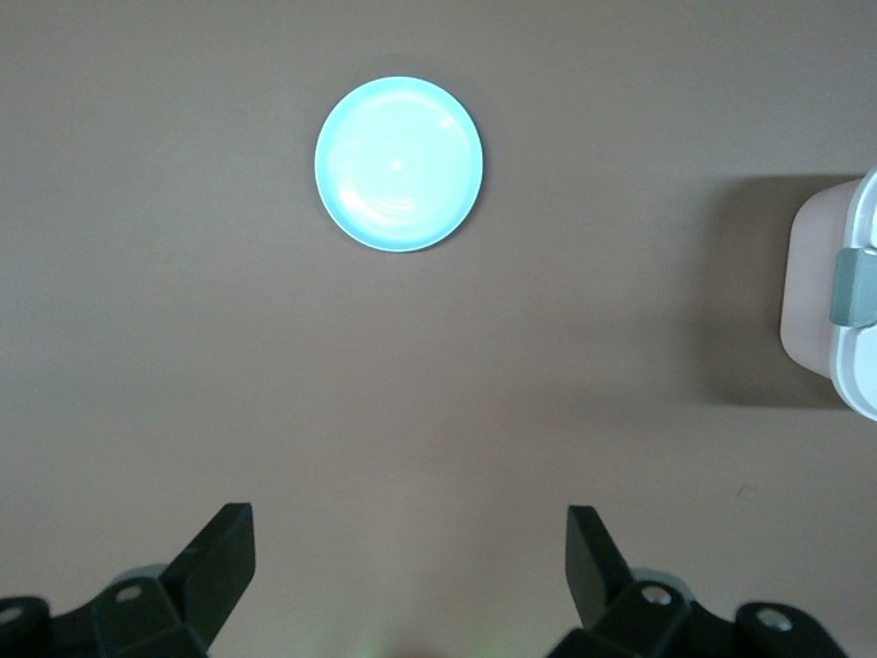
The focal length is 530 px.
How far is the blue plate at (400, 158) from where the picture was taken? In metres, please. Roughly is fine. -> The blue plate at (400, 158) sits about 0.59 metres away.
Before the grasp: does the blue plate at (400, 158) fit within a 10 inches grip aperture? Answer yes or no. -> yes
